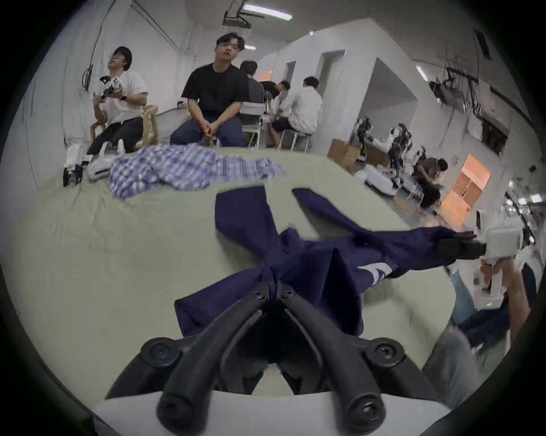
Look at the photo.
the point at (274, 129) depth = 2.14 meters
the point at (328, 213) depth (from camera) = 0.47 meters
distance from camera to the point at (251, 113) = 1.47 meters
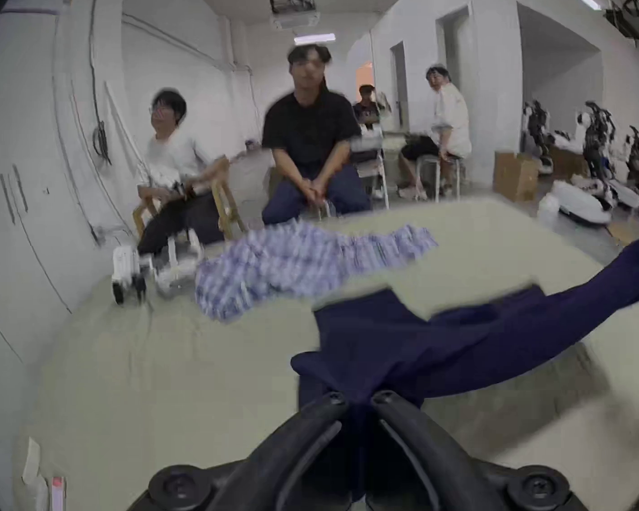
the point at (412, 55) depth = 3.26 meters
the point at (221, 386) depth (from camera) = 0.44 meters
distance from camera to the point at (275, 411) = 0.38 meters
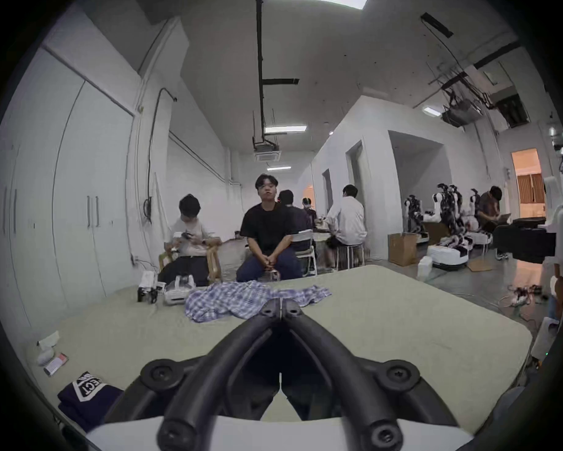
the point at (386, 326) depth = 0.46 meters
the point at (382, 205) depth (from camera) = 2.69 meters
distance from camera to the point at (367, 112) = 2.51 meters
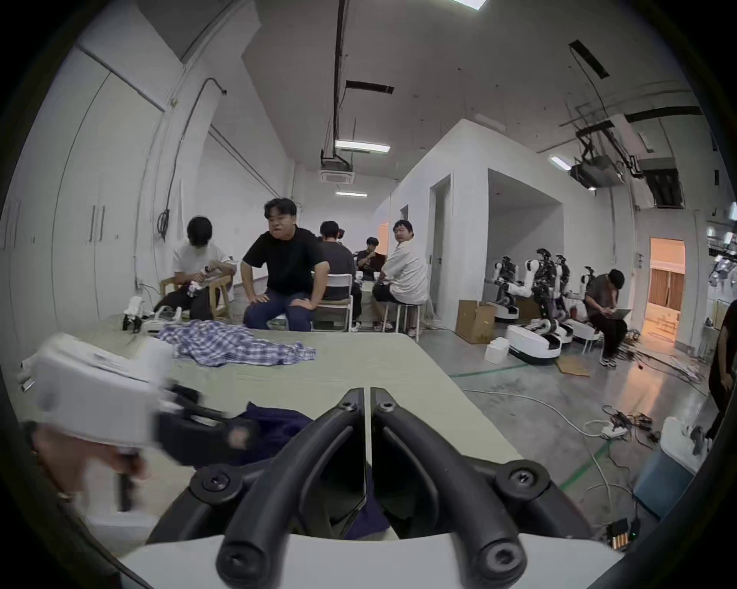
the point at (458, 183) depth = 2.64 meters
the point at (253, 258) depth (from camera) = 1.34 meters
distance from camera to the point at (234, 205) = 4.32 meters
